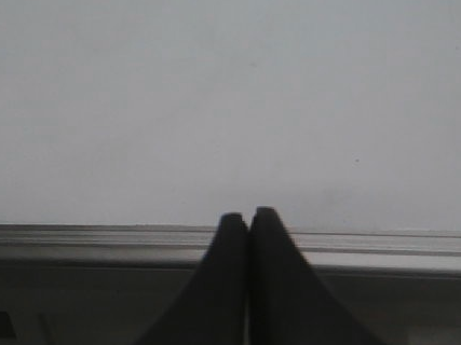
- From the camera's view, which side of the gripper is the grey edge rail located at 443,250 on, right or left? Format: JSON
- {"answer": "right"}
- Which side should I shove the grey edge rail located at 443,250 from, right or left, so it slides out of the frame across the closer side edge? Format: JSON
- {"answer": "left"}
